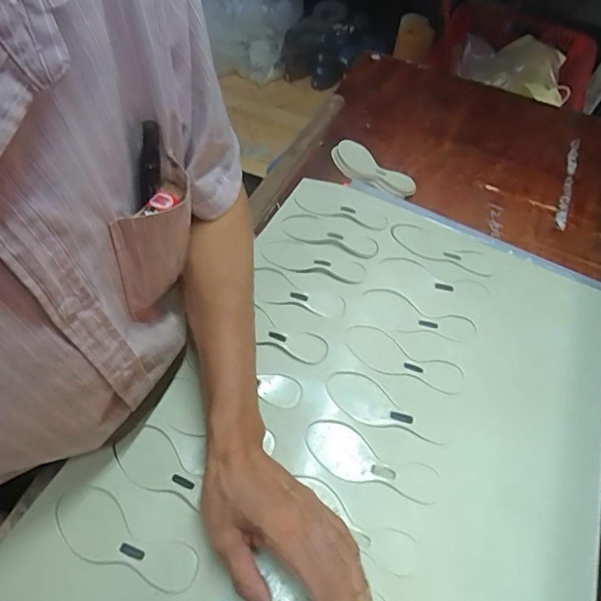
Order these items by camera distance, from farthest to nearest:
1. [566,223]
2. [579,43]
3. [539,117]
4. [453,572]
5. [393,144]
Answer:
[579,43]
[539,117]
[393,144]
[566,223]
[453,572]

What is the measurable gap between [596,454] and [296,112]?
40.07 inches

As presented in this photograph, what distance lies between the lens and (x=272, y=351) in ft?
1.606

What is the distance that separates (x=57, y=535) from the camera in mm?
387

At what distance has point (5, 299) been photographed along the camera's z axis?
24.1 cm

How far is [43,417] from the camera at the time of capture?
0.297 meters

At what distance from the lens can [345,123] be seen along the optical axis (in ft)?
2.710

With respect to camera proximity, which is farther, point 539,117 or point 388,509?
point 539,117

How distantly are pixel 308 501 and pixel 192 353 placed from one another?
200mm

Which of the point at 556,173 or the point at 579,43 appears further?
the point at 579,43

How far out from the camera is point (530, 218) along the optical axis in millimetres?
720

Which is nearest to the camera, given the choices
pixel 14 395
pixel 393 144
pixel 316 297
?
pixel 14 395

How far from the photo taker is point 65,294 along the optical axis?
10.47 inches

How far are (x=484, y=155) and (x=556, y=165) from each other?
0.124 metres

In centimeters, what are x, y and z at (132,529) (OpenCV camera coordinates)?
(-14.1, 19.2, 39.1)

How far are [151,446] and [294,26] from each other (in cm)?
115.3

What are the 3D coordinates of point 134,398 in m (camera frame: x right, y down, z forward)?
(-0.134, 0.079, 0.375)

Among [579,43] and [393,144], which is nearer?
[393,144]

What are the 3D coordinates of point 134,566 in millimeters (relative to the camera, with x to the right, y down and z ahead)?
(-135, 215, 376)

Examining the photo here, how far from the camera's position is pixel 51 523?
1.285 ft

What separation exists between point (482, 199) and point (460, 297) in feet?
0.850

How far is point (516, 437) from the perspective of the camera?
1.535 ft

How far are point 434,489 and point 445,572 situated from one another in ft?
0.217
